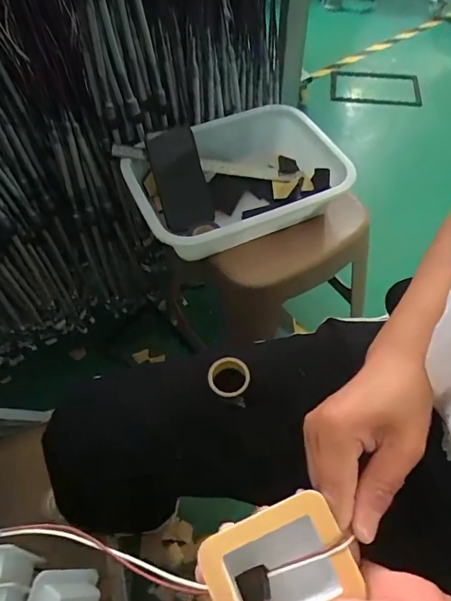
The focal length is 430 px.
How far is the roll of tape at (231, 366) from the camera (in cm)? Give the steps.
Edge pixels: (207, 377), (250, 377)
Actual size ≈ 4.0 cm
Size in the image = 250 - 207 = 43 px
Depth = focal length × actual size / size in the image = 430 × 4.0 / 43 = 40.0 cm
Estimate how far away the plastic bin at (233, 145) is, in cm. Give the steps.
Edge pixels: (143, 217), (337, 146)
Actual size ≈ 34.3 cm
Size in the image = √((337 - 143)² + (217 - 146)²) = 207 px
Depth = focal length × actual size / size in the image = 430 × 34.3 / 207 = 71.3 cm
